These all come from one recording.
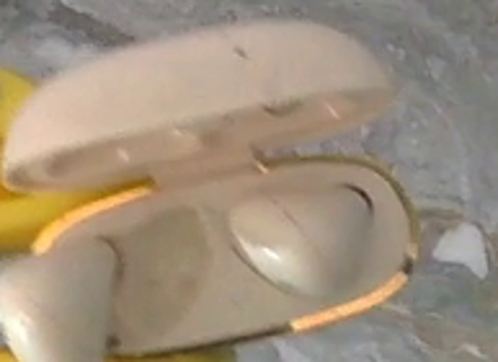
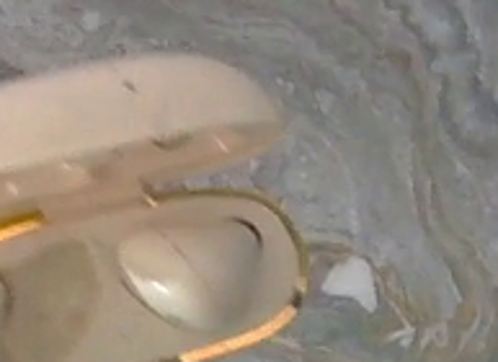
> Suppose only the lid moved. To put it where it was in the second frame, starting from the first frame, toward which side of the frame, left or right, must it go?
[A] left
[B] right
A
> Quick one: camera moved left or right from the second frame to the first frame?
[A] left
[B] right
A
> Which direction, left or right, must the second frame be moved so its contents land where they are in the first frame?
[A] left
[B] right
B
